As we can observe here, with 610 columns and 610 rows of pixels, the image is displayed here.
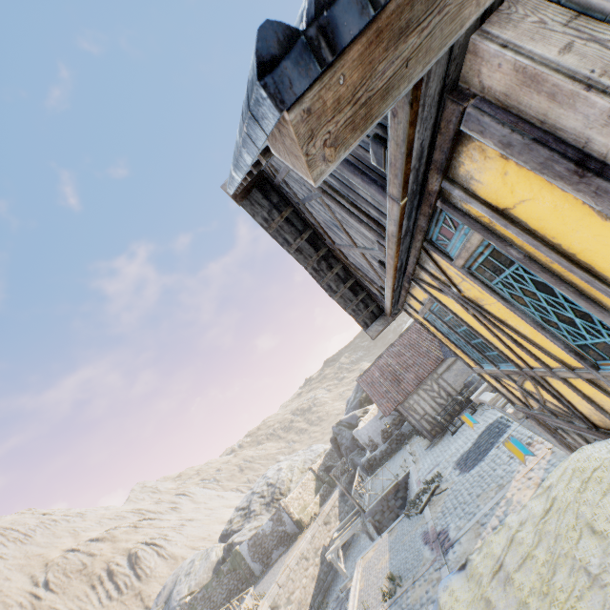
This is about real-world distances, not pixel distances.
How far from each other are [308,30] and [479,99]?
1.16 meters

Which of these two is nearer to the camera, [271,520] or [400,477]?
[400,477]

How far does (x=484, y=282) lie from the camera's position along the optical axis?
9.22 feet

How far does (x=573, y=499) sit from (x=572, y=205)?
3.07m

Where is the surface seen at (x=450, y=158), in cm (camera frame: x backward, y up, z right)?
(-184, 88, 88)

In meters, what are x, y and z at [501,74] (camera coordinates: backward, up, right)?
(-1.29, 0.97, 0.83)

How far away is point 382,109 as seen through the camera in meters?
1.06

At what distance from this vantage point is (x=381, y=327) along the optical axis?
7039 mm

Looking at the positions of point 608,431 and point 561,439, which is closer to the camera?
point 608,431

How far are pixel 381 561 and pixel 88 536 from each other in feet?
275

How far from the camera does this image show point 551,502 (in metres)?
3.15

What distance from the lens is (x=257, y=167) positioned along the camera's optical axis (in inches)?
74.2

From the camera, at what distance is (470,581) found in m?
3.24

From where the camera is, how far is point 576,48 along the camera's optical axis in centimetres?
115

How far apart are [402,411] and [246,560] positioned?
23.1 metres

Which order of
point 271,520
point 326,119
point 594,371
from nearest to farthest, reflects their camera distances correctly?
1. point 326,119
2. point 594,371
3. point 271,520

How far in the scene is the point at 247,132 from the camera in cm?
113

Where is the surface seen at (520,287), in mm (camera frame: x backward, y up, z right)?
(-2408, 139, 1705)

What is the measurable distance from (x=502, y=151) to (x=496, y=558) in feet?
12.8

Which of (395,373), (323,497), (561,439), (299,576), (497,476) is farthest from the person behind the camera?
(323,497)

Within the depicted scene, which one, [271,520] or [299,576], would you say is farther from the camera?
[271,520]

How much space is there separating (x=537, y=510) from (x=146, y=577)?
67.8 metres

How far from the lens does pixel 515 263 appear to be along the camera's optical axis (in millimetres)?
2217
